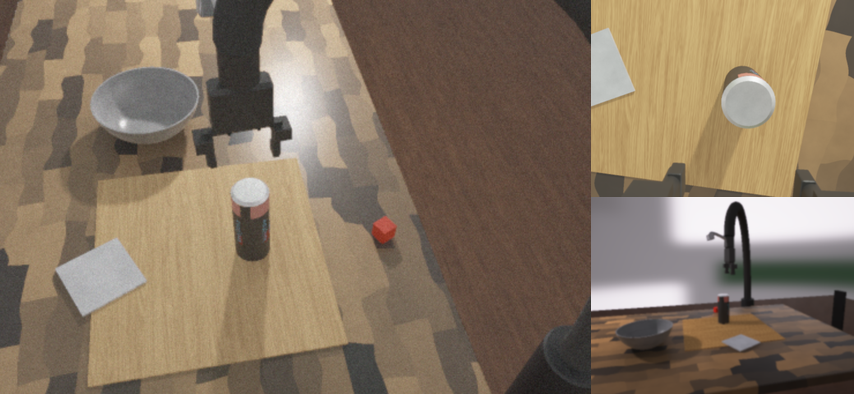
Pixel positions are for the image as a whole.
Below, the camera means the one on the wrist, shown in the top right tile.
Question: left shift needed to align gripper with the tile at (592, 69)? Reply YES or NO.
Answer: YES

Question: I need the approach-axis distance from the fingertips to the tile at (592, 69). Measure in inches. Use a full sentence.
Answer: In the gripper's forward direction, the gap from the tips to the tile at (592, 69) measures 8.8in.

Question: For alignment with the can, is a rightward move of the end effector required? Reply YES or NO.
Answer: YES

